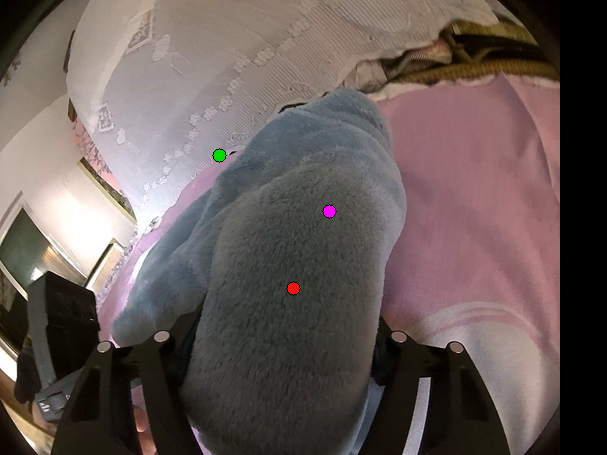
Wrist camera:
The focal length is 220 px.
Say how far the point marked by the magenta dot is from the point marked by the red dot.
Approximately 0.036 m.
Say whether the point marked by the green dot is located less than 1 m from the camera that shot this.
Yes.
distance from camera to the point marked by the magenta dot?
I'd say 0.090 m.
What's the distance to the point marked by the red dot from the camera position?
It's about 0.077 m away.
